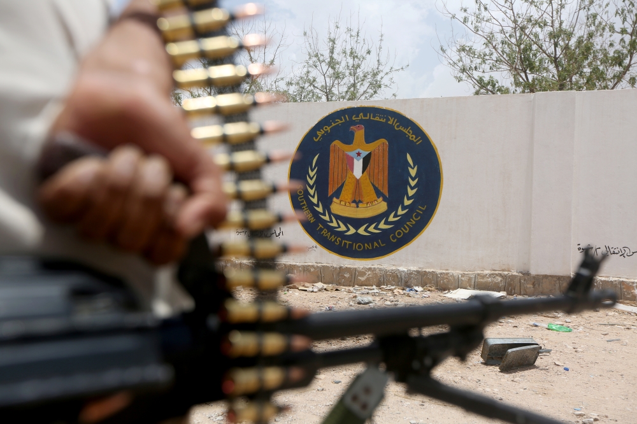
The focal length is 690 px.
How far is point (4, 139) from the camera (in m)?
0.91
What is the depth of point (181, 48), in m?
0.95
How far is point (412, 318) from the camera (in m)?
1.01
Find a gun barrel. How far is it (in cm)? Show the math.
Position in the image: (435, 316)
Opposite edges: (277, 328), (613, 298)
Size in the image = √((613 − 277)² + (328 − 298)²) = 337 px
Actual size ≈ 50.0 cm
Depth = focal length × actual size / size in the image = 690 × 50.0 / 337 = 102.4 cm
